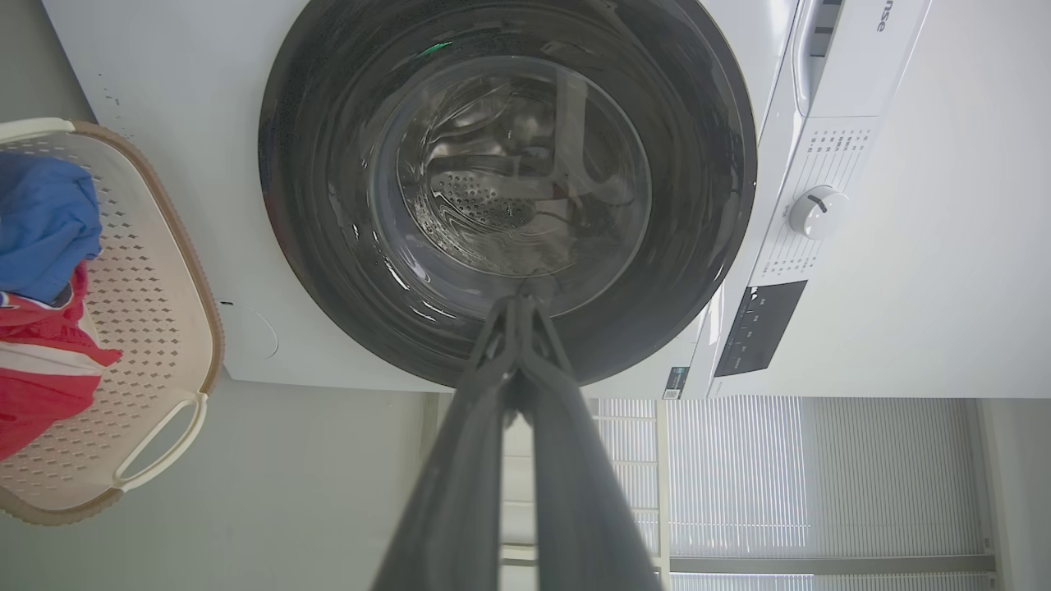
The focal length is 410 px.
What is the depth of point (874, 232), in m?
0.471
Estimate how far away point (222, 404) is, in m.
0.658
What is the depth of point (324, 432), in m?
0.976
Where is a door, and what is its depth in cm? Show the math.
Location: (328, 247)
Opposite edges: (263, 193), (753, 193)
Span in pixels = 753 - 263 = 490 px
Real span ~ 49.1 cm
Distance = focal length * real span / span in pixels = 410 * 49.1 / 490 = 41.1 cm
